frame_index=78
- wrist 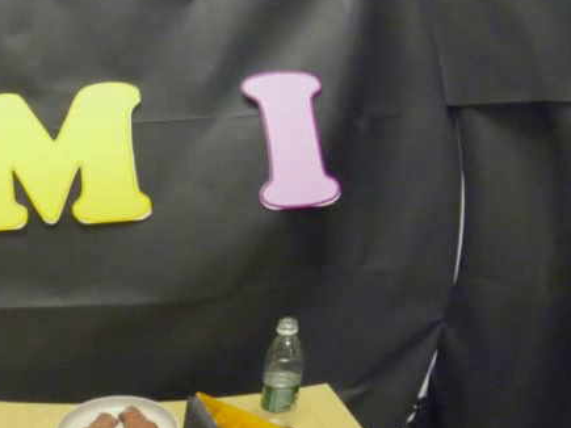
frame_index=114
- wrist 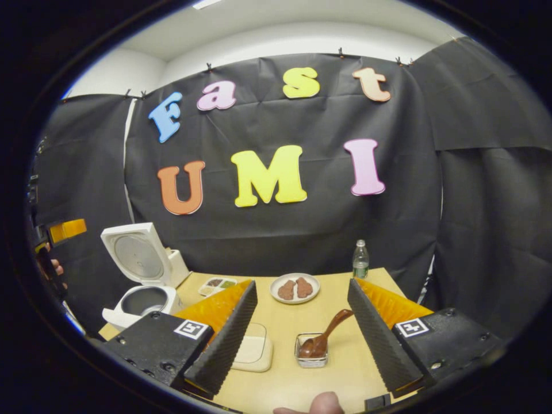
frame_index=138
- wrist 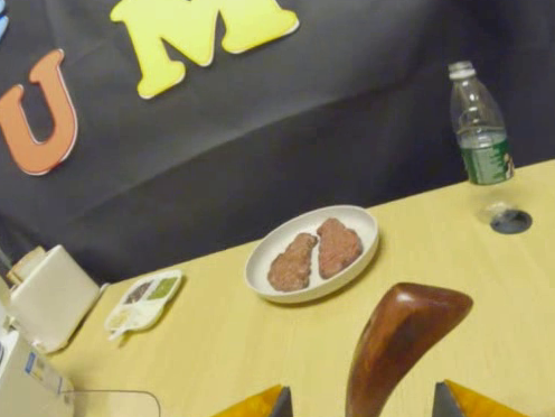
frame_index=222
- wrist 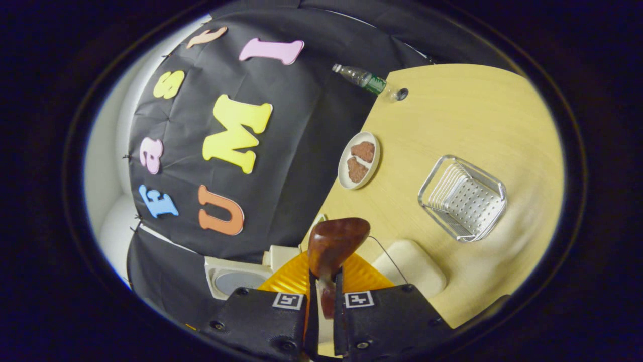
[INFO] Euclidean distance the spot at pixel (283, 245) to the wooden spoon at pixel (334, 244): 928 mm
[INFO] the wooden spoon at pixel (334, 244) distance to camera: 77 mm
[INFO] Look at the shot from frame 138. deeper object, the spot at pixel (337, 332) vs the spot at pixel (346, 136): the spot at pixel (346, 136)
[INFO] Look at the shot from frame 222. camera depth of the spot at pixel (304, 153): 685 mm
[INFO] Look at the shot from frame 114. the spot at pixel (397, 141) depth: 728 mm
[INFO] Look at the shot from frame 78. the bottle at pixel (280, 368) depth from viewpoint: 602 mm
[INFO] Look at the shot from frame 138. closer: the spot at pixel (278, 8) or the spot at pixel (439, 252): the spot at pixel (439, 252)
